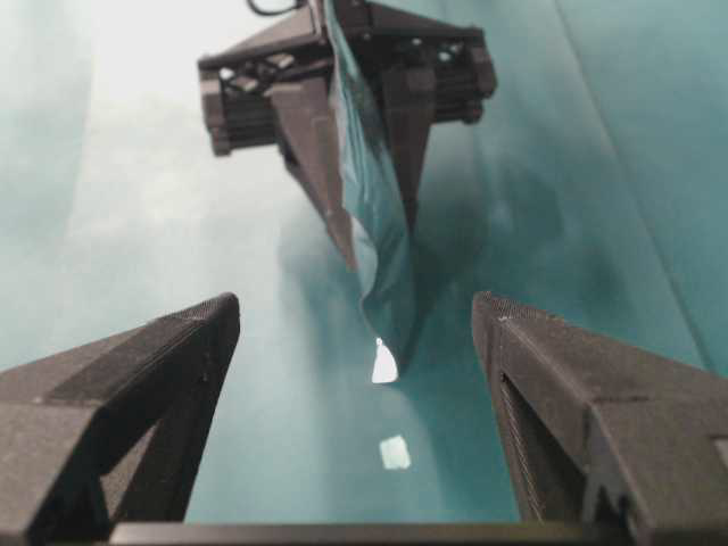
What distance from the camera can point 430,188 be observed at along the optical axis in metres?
0.437

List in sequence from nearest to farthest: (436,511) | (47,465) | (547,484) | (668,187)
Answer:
(47,465)
(547,484)
(436,511)
(668,187)

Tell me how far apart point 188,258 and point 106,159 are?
113mm

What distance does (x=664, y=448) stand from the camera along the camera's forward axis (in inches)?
3.09

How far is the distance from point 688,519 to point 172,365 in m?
0.079

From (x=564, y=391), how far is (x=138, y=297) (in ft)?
1.186

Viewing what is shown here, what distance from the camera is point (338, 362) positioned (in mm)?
382

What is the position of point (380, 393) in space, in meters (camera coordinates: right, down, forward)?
(0.011, 0.055, 0.369)

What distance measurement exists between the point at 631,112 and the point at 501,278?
14.4 centimetres

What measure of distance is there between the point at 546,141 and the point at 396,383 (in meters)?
0.180

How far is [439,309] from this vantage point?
390mm

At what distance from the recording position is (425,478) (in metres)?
0.342

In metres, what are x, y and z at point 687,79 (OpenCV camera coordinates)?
(0.202, -0.126, 0.454)

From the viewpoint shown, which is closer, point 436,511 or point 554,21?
point 436,511

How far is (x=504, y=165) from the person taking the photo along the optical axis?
438 mm

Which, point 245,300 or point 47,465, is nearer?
point 47,465

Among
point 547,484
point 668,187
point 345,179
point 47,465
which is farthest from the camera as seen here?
point 668,187

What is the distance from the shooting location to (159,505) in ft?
0.392

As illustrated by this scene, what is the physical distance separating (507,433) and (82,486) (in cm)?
7.3

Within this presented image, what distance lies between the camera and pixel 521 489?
0.125 m

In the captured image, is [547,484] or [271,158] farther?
[271,158]

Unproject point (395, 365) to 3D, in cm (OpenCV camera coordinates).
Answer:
(1.8, 4.2, 37.5)

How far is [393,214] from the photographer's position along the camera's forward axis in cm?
26.9
